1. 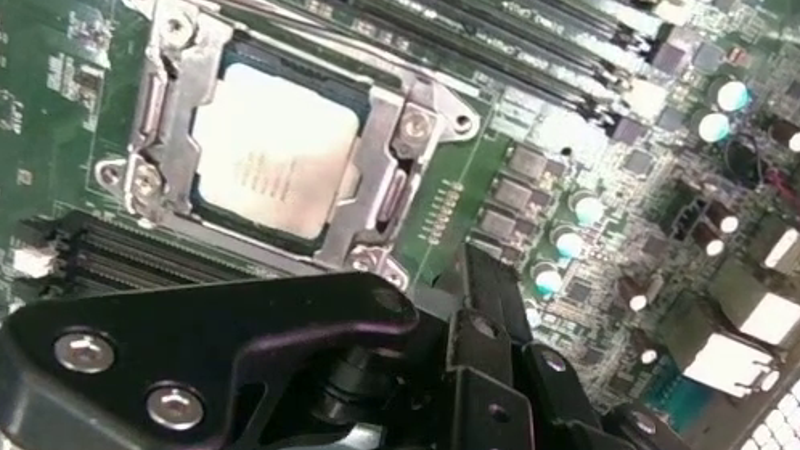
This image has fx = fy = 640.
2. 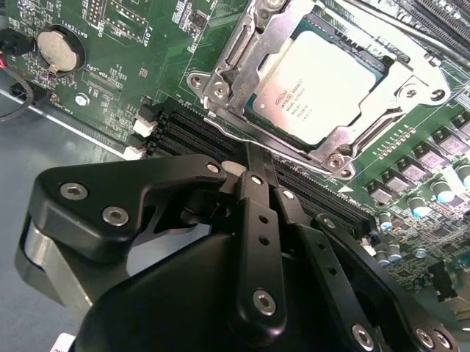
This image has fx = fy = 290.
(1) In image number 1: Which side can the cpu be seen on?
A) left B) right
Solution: A
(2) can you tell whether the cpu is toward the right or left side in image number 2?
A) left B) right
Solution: B
